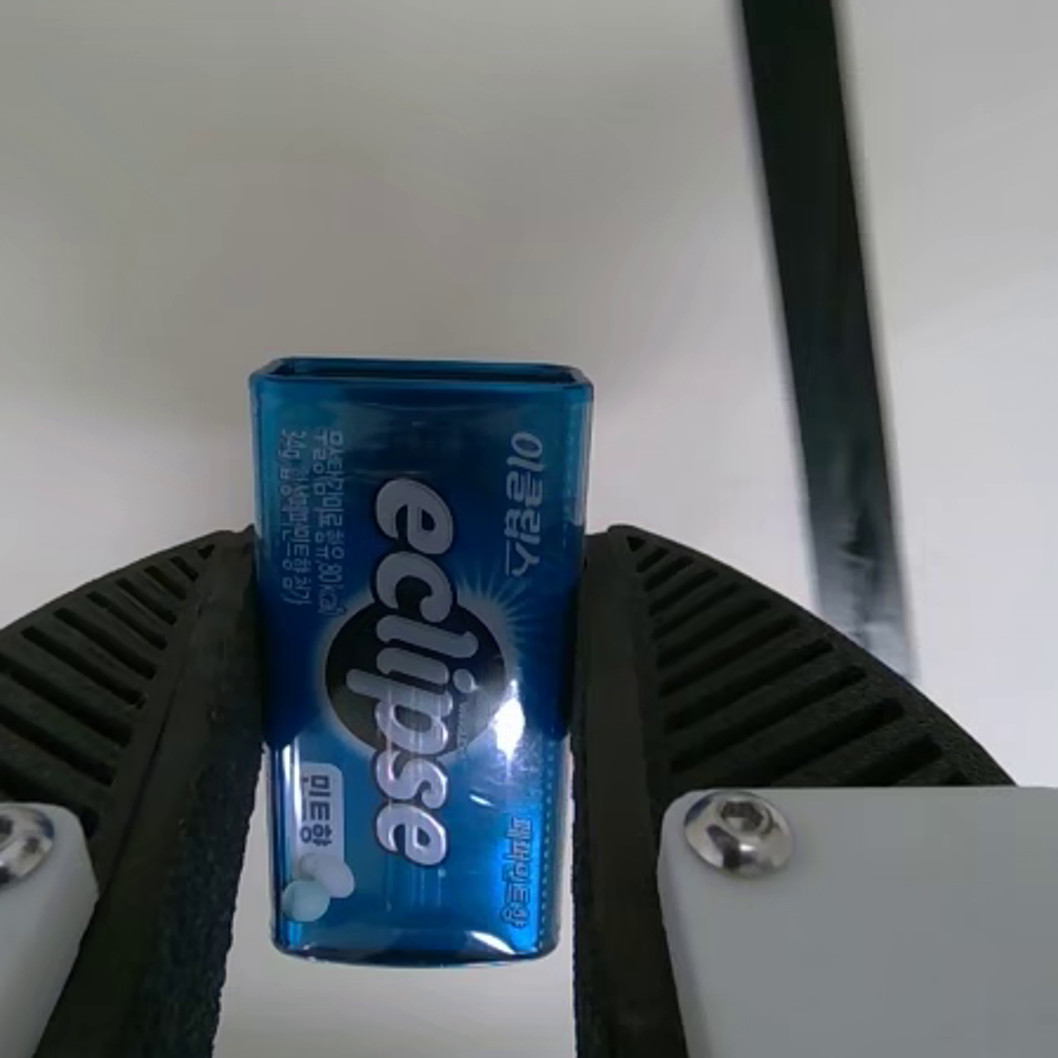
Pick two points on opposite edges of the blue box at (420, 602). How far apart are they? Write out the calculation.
Actual size ≈ 7.3 cm
Edges: (420, 361), (420, 964)
Size in the image = 964 − 361 = 603 px
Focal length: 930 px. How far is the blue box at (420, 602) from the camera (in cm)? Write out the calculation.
Distance = focal length × actual size ÷ size in the image = 930 × 7.3 ÷ 603 = 11.3 cm
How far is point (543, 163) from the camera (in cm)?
16.5
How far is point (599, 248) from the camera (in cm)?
16.9
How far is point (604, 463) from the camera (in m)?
0.177
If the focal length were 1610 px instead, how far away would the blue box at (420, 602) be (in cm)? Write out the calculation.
Distance = focal length × actual size ÷ size in the image = 1610 × 7.3 ÷ 603 = 19.5 cm
